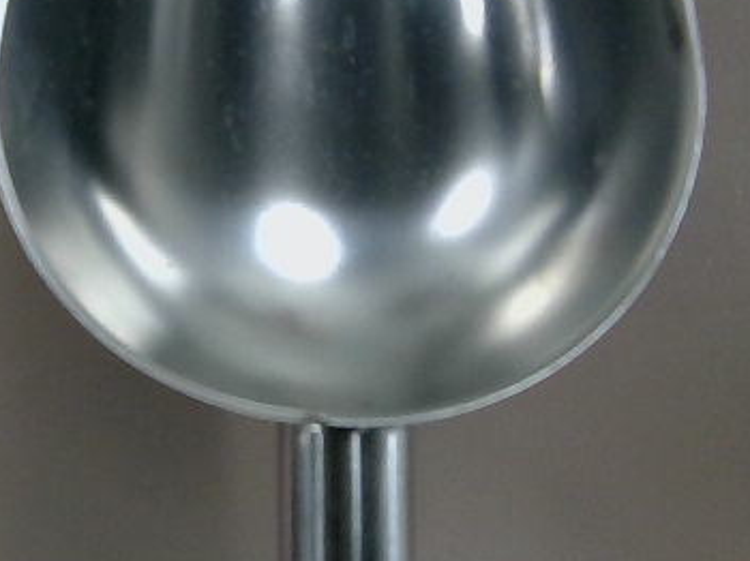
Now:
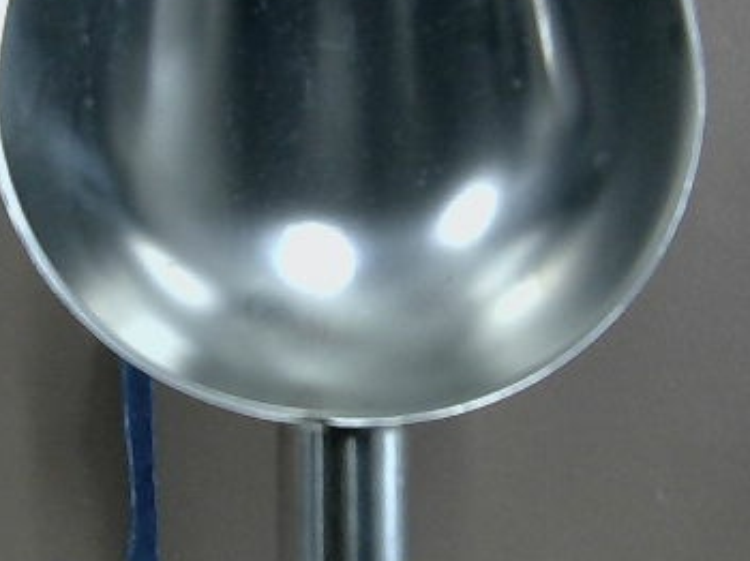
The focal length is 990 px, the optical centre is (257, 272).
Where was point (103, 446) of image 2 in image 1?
hidden
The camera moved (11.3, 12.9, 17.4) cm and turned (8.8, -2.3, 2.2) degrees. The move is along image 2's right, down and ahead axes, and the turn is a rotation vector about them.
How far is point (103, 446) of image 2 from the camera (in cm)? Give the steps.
In image 1: hidden, so can't triangulate
Depth ≈ 22.8 cm
